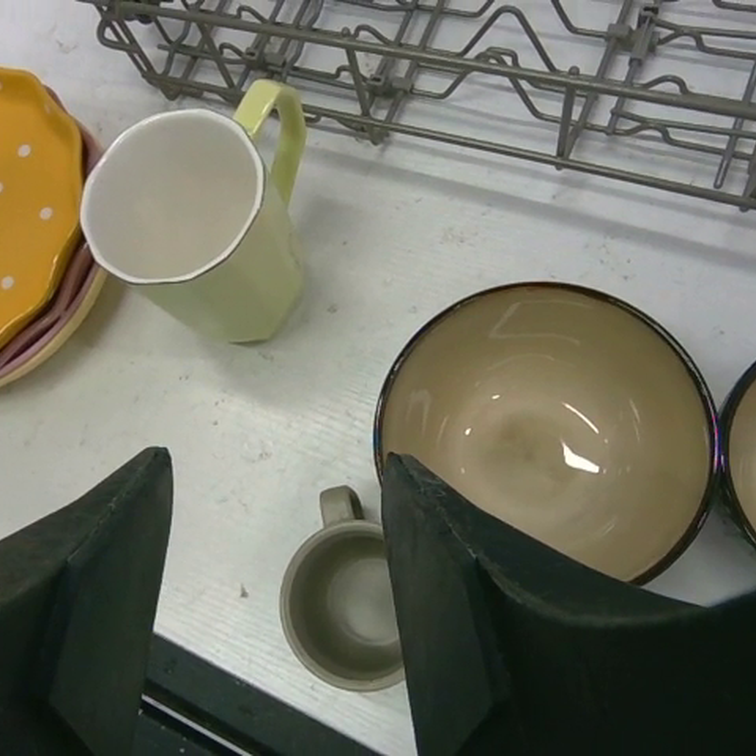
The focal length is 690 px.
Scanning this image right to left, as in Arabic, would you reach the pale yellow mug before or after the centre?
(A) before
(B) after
B
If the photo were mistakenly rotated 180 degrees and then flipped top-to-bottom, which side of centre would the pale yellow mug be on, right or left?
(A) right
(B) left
A
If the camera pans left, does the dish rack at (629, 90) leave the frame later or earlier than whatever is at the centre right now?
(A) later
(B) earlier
B
